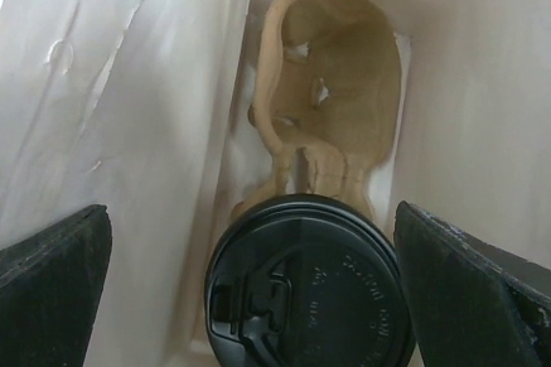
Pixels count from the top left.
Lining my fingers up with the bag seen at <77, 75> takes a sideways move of 42 mm to the left.
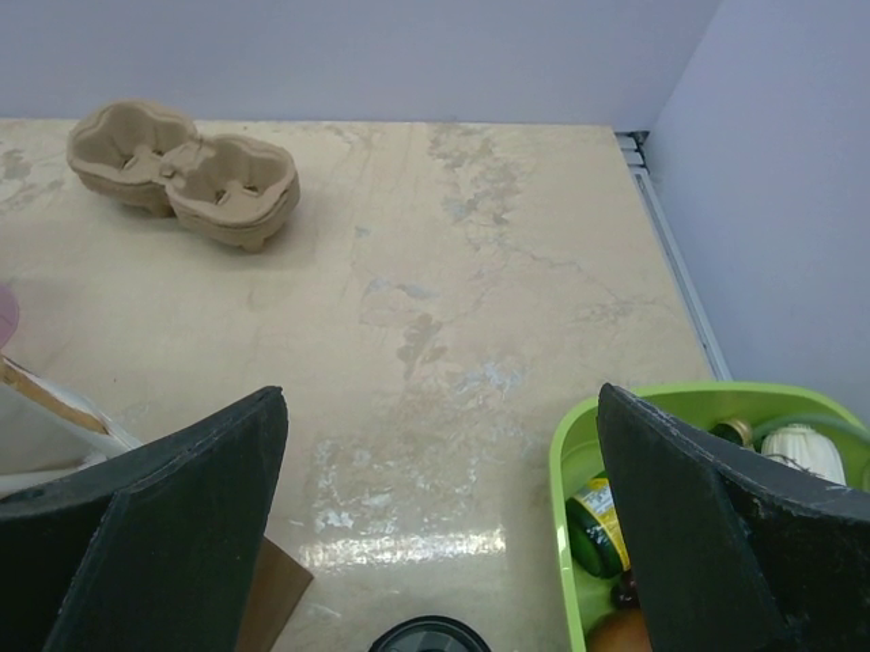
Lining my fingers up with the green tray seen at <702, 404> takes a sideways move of 214 mm to the right.
